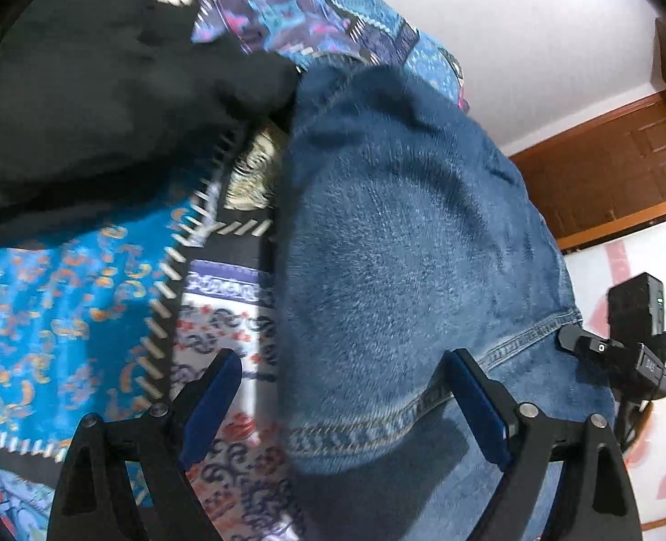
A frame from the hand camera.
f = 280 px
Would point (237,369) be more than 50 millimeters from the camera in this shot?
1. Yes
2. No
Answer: 1
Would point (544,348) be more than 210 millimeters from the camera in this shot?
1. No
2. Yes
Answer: 1
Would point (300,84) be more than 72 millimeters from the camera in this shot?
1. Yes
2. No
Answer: 1
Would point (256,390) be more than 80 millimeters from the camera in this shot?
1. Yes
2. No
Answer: 1
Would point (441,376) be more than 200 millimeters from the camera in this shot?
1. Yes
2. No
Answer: 2
